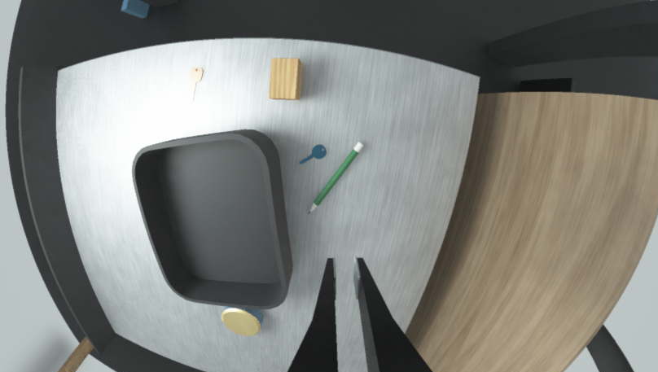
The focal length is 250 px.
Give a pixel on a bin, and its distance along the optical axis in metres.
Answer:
[217, 217], 0.391 metres

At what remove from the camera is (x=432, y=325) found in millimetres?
562

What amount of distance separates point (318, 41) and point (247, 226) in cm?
30.9

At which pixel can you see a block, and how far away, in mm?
(285,79), 291 mm

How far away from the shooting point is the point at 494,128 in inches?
17.07

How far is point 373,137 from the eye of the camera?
352mm

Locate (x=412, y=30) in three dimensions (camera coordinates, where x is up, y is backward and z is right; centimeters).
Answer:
(83.5, -109.9, 44.4)

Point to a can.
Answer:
(243, 320)

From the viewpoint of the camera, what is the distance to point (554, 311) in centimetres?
21.1

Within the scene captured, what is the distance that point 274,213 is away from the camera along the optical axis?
0.320m

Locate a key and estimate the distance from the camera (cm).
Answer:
(315, 154), 35.7 cm

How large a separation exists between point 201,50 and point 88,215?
19.61 inches

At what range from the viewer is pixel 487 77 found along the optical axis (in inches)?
45.28

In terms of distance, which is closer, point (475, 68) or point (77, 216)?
point (77, 216)

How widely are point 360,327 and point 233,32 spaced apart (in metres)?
1.442

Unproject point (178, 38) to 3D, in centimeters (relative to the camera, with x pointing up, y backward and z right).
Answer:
(88.1, -111.1, -89.9)

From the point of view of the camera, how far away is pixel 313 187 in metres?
0.375

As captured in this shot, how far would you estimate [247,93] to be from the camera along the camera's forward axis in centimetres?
33.5

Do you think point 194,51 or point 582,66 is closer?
point 194,51

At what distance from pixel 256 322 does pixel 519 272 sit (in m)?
0.491

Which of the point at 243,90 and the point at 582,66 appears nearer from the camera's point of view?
the point at 243,90

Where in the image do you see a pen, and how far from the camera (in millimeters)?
[337,176], 359 millimeters
